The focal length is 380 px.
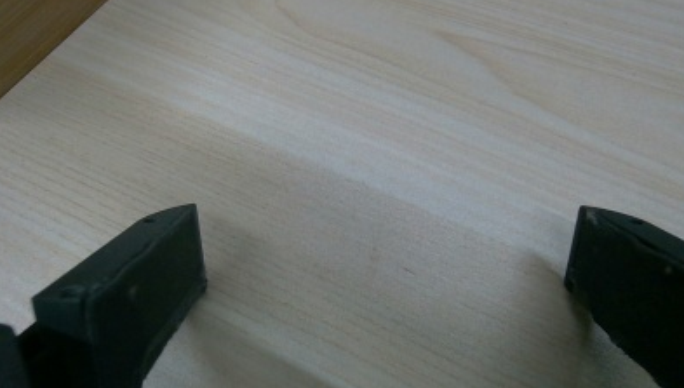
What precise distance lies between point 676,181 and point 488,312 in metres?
0.07

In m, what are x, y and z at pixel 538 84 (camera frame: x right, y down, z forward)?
(0.070, -0.039, 0.132)

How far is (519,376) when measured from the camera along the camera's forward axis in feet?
0.28

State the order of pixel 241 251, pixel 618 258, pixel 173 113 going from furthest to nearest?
pixel 173 113, pixel 241 251, pixel 618 258

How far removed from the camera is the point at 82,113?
125mm

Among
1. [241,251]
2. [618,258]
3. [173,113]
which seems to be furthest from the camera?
[173,113]

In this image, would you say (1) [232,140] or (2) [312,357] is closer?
(2) [312,357]

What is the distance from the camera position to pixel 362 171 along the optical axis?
116 mm

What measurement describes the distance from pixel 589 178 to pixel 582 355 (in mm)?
55

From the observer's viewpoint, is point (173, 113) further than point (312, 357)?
Yes

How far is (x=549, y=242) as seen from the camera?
10.3 cm

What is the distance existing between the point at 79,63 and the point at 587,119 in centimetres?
17.9

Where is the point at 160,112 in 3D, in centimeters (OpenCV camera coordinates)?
(-6.0, -2.7, 12.7)

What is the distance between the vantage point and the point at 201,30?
14.8 cm

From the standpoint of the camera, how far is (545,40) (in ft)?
0.47

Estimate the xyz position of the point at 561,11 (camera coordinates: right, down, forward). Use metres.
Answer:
(0.088, -0.073, 0.148)

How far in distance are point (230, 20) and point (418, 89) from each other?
8.0 centimetres

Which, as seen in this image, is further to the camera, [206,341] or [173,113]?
[173,113]

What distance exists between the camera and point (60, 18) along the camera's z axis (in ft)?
0.46

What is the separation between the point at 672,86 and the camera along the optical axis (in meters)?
0.13

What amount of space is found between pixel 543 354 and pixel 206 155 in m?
0.11

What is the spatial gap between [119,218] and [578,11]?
181mm

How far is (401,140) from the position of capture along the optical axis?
0.401 ft
